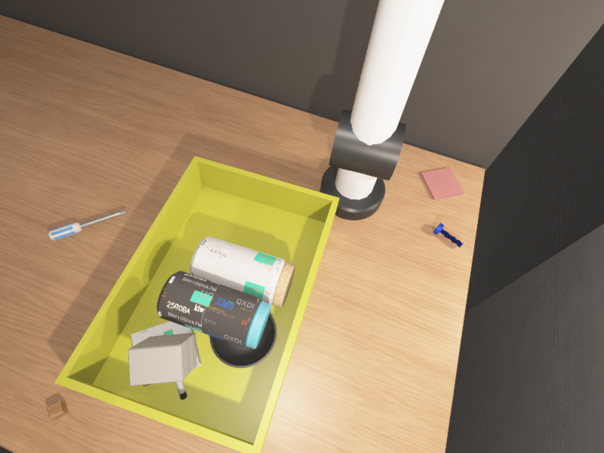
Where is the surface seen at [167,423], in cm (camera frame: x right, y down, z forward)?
(-15.7, 22.9, 41.7)

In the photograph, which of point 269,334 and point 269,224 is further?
point 269,224

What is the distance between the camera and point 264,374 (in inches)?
20.36

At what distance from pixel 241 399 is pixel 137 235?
322mm

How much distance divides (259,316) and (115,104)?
0.60 metres

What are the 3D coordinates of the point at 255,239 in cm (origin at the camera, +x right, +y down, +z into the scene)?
(-8.1, 2.3, 62.6)

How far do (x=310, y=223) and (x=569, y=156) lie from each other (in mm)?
2022

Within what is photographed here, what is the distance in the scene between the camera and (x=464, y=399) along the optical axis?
1095 mm

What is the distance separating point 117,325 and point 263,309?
219 millimetres

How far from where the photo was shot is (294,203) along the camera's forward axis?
0.63 m

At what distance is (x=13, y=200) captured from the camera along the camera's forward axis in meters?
0.64

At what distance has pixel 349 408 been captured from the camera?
50.5 centimetres

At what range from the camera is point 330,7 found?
615mm

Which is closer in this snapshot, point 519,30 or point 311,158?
point 519,30

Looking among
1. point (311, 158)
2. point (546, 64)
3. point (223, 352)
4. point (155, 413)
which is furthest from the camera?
point (311, 158)

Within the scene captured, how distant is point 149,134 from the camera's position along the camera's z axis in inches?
28.95

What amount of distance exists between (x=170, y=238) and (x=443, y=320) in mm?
468

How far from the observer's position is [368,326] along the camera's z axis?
22.27 inches

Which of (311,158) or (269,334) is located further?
(311,158)

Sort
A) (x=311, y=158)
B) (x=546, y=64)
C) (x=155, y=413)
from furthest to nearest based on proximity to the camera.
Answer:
1. (x=311, y=158)
2. (x=546, y=64)
3. (x=155, y=413)

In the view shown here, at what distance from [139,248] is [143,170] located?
0.739ft

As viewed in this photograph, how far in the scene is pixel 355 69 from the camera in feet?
2.27

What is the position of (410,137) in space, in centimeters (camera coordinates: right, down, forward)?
(23.6, -19.3, 77.9)
